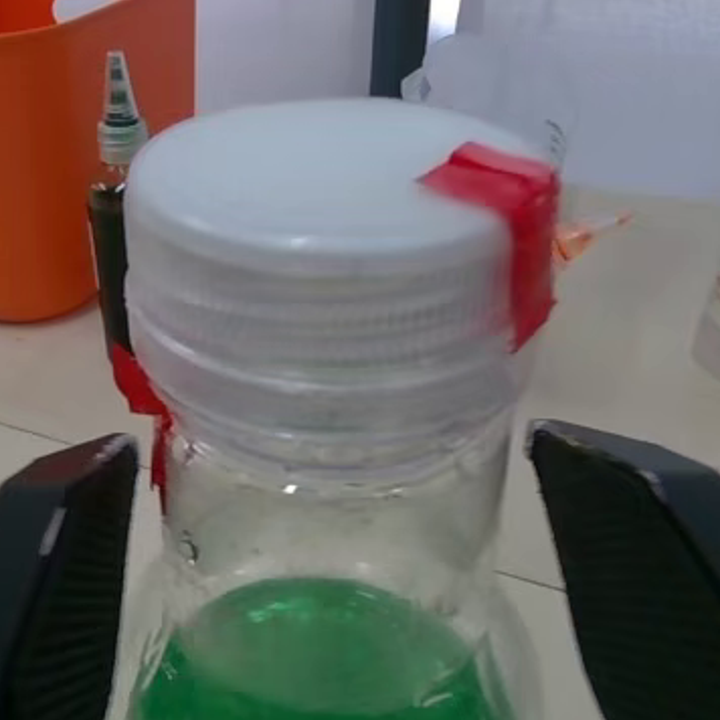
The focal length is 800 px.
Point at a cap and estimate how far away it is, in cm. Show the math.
Position in the image: (320, 298)
Edges: (131, 262), (507, 280)
Size in pixels = √((507 − 131)² + (280 − 262)²) = 376 px
Physical size ≈ 3.1 cm
Distance = focal length × physical size / size in pixels = 800 × 3.1 / 376 = 6.6 cm
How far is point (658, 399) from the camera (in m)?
0.36
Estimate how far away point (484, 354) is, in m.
0.06
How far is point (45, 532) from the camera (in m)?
0.07
